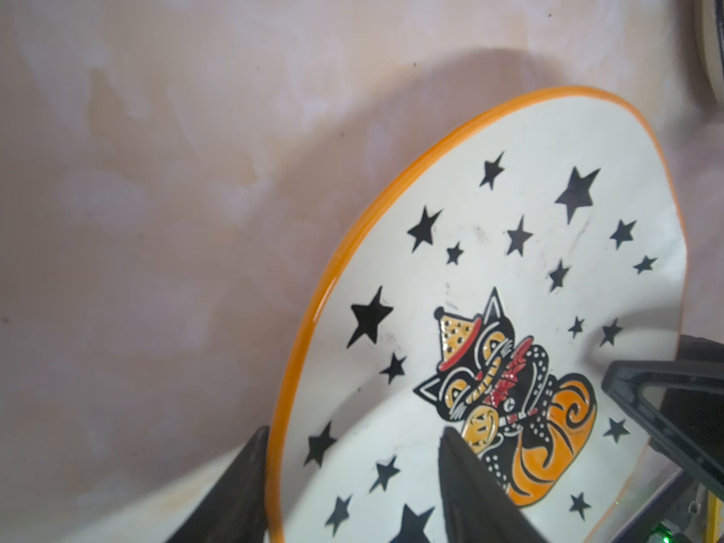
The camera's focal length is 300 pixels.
in the picture how much farther away point <659, 68> is than point <169, 51>
No need to be exact. Don't use digits. -> nine centimetres
point <182, 320> vs point <517, 439>, which is further away -> point <517, 439>
Can you tell how far point <715, 83> is from the camera? No need to be exact. Don't use digits. -> eighteen centimetres
need distance point <659, 68> to point <182, 320>
No need to be exact. Don't use digits. -> twenty-five centimetres
how far away is point <715, 83> from point <517, 439>
No need to be exact. Don't use digits. -> twenty-three centimetres
